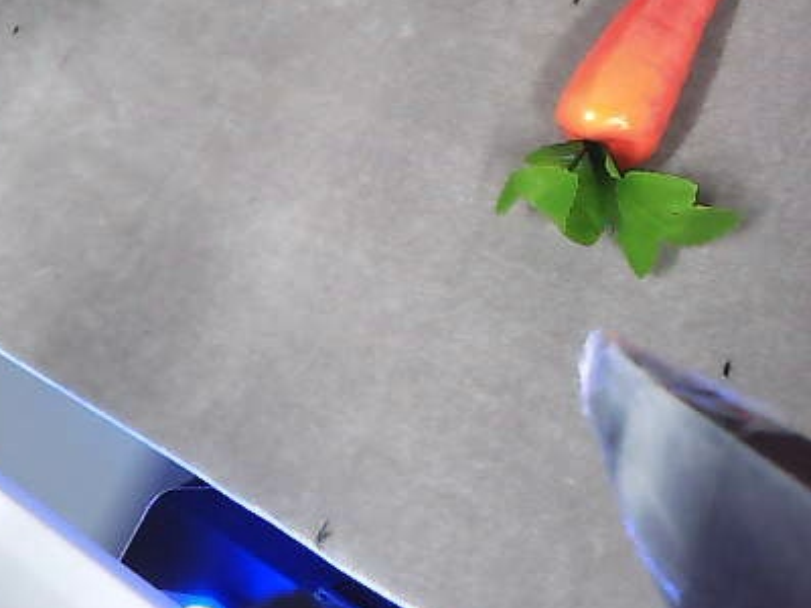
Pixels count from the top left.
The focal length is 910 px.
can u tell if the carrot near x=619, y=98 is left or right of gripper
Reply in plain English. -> The carrot near x=619, y=98 lies to the gripper's right.
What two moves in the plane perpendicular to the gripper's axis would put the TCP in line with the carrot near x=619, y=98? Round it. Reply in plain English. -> The sideways and vertical offset from the gripper's axis to the carrot near x=619, y=98 is 13 cm to the right and 2 cm down.
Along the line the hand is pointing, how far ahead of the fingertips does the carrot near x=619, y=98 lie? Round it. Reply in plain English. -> Along where the gripper points, the separation between its tips and the carrot near x=619, y=98 is 21 cm.
